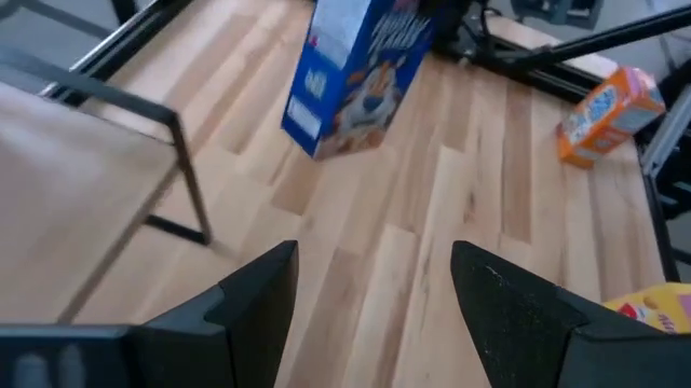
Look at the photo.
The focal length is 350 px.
Q1. Is the blue cereal box at pixel (368, 39) down or up from the yellow box at pixel (659, 306) as it appears in the image?
A1. Up

Q2. quick depth q: does the blue cereal box at pixel (368, 39) need to go farther from the cam or closer to the cam to get to the orange box at pixel (622, 106)?
A2. Farther

Q3. Is the orange box at pixel (622, 106) narrow enough to grasp if the fingers open to 55 millimetres? (Y/N)
A3. N

Q4. left or right: which way must the yellow box at pixel (659, 306) shift to be centred horizontally in the frame?
A4. Left

Q5. Find the orange box at pixel (622, 106) in the image. Is the blue cereal box at pixel (368, 39) to the right or left of it?
A5. Left

Q6. Tell me whether the yellow box at pixel (659, 306) has to head closer to the camera or farther from the camera to reach the orange box at pixel (622, 106).
A6. Farther

